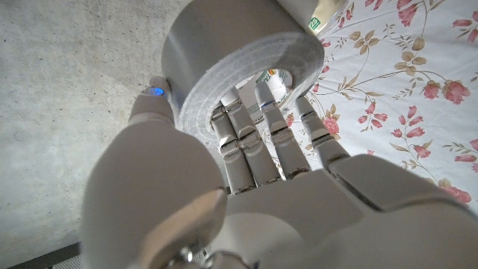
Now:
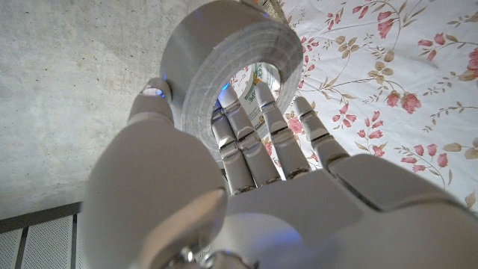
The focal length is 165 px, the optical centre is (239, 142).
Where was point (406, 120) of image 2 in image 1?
[453, 112]
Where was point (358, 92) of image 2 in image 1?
[385, 88]
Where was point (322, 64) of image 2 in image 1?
[337, 64]
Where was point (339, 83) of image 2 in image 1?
[360, 81]
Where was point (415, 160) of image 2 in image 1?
[474, 157]
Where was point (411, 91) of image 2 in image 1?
[453, 78]
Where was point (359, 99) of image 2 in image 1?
[388, 96]
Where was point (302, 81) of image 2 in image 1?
[317, 85]
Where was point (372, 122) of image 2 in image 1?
[408, 118]
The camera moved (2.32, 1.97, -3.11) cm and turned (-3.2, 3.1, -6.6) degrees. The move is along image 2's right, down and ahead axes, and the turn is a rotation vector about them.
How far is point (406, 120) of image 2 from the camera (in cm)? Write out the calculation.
Same point in image 1: (453, 112)
Lens distortion: small
Without the rotation = (453, 112) rotated by (3.2, -3.1, 6.6) degrees = (434, 128)
Shift in x = 434 - 406 = 28 px
Pixels from centre = 434 - 239 = 195 px
Depth = (focal length * move right - pixels from centre * move ahead) / shift = (165 * 2.32 - 195 * (-3.11)) / 28 = (382.8 - (-606.45)) / 28 = 989.25 / 28 = 35.3 cm
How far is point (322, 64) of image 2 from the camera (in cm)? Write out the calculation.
Same point in image 1: (337, 64)
Lens distortion: small, but non-square pixels can throw off triangulation
Depth by eye: about 50.0 cm
